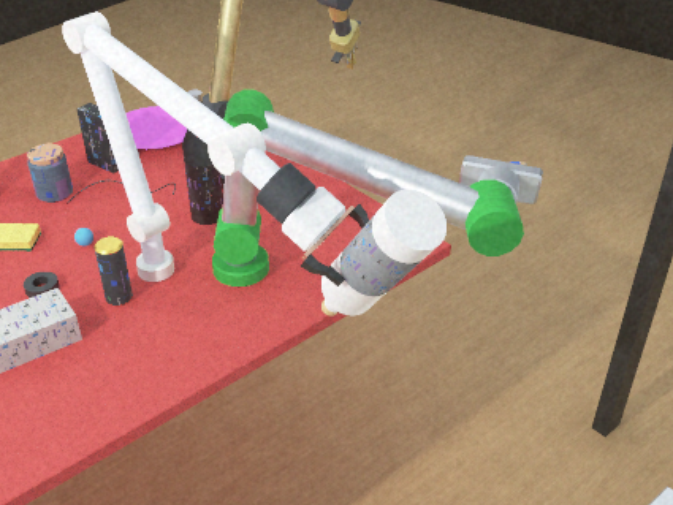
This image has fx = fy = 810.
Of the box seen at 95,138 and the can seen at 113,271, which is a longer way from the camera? That would be the box.
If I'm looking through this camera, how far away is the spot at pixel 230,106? The camera is 1.43 metres from the spot at pixel 230,106.
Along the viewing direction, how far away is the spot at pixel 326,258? Depth: 1.68 metres.
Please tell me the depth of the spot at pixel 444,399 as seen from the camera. I'd estimate 2.35 metres.
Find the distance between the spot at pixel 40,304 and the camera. Roughly 1.46 metres from the viewpoint.
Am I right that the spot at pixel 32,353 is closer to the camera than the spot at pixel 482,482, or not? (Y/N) Y
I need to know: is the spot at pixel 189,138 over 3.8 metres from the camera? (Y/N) N
